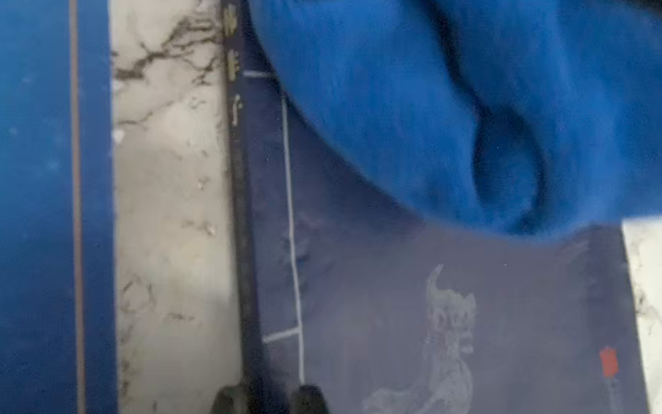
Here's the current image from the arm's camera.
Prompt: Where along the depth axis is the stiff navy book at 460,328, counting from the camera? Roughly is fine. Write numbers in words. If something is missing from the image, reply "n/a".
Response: one hundred forty-two millimetres

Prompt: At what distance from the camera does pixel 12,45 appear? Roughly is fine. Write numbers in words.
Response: sixty-seven millimetres

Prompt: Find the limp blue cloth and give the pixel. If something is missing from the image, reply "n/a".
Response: 446,45

